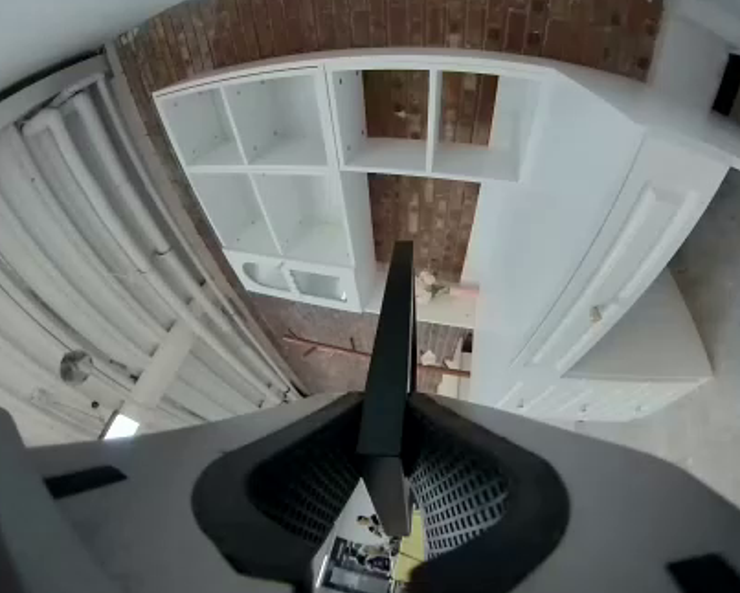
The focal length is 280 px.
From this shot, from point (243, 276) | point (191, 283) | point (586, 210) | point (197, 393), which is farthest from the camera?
point (197, 393)

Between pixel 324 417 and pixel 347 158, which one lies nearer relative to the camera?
pixel 324 417

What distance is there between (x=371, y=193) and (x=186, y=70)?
39.56 inches

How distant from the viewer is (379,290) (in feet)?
4.405

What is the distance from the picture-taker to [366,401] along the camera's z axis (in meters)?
0.105

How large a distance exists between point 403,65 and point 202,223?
1659 mm

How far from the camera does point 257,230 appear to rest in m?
1.258

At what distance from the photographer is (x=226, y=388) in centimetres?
288.9

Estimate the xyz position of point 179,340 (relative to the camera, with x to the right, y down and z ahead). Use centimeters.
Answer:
(-153.0, 38.5, 202.7)

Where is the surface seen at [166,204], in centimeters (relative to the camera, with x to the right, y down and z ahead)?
(-128.8, -53.8, 147.7)

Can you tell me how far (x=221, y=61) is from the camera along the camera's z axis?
79.9 cm

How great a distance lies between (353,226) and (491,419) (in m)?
0.925

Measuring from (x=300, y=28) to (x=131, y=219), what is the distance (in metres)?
1.404

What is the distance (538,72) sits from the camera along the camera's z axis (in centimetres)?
40.0

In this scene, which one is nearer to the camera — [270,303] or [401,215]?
[401,215]

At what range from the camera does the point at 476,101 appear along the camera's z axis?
72.6 centimetres

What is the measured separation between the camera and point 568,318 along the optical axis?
44.8 cm

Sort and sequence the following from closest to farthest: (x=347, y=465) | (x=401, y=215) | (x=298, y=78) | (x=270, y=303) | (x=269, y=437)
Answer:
(x=269, y=437)
(x=347, y=465)
(x=298, y=78)
(x=401, y=215)
(x=270, y=303)

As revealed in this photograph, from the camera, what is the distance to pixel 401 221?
3.976ft

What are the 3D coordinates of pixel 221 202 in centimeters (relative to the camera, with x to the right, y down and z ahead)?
(-65.5, -39.3, 109.5)

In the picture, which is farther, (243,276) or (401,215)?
(243,276)

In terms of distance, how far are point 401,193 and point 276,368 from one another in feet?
8.436

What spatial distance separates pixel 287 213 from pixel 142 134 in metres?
1.122
